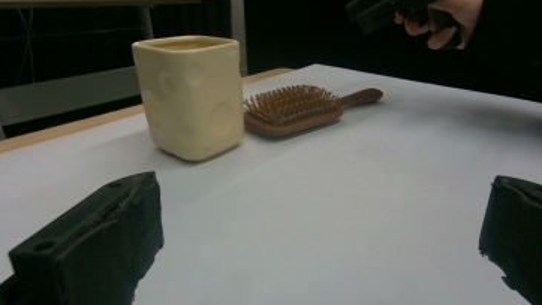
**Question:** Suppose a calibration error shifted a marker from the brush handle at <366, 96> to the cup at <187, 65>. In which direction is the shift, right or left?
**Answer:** left

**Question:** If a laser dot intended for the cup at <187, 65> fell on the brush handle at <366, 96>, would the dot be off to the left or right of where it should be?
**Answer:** right

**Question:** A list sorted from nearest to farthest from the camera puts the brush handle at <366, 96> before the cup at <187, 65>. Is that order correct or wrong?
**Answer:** wrong

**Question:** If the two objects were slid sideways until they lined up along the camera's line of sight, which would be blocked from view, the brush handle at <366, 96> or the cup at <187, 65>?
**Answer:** the brush handle

